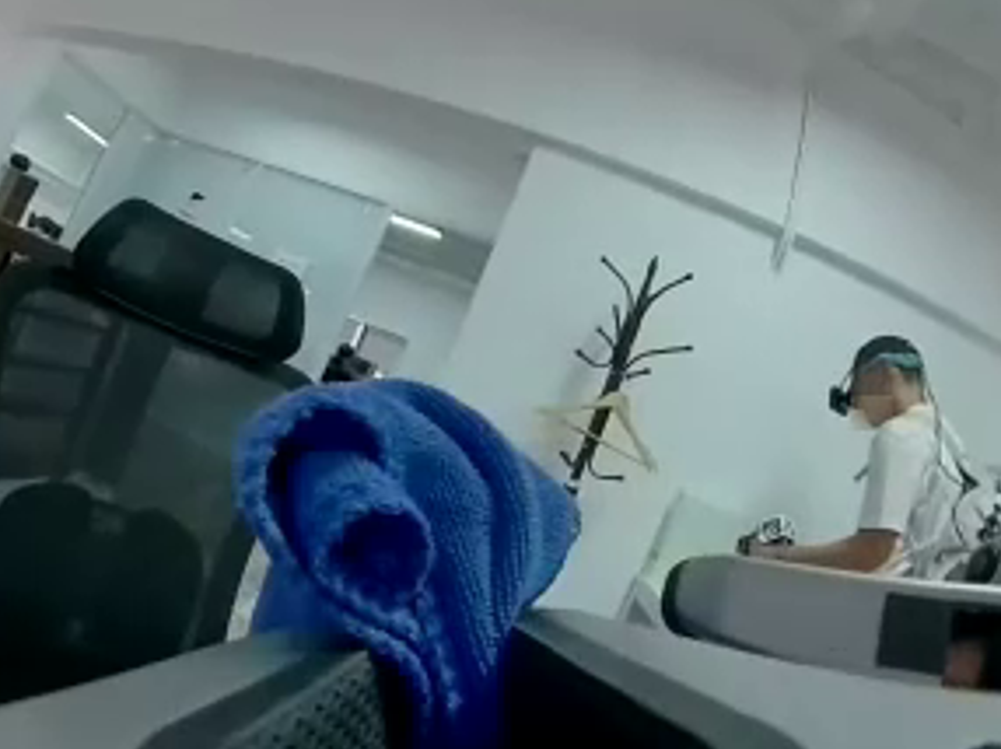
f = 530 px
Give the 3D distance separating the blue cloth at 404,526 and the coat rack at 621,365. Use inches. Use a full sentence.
The 3D distance between the blue cloth at 404,526 and the coat rack at 621,365 comes to 63.3 inches.
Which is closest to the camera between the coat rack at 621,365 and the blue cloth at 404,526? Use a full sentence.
Out of the coat rack at 621,365 and the blue cloth at 404,526, closest to the camera is the blue cloth.
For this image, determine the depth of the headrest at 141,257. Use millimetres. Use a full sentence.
From the lens, the headrest at 141,257 is about 702 millimetres away.
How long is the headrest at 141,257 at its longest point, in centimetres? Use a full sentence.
The span of the headrest at 141,257 along its longest direction is 33.7 centimetres.
